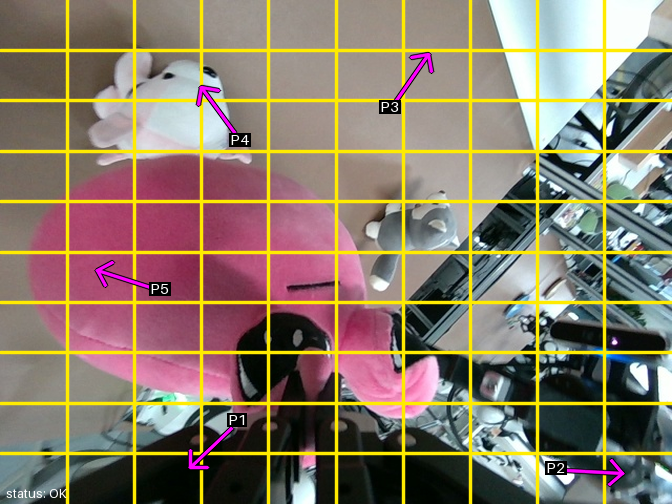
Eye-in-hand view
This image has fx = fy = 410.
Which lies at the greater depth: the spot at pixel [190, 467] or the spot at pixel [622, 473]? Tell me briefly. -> Farther: the spot at pixel [622, 473]
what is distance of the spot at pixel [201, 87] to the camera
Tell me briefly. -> The spot at pixel [201, 87] sits about 39.1cm away.
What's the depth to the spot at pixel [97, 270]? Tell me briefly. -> I'd estimate 16.6cm.
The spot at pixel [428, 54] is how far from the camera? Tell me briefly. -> Somewhere near 74.5cm.
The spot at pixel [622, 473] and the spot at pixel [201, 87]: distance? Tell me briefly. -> ~48.0cm
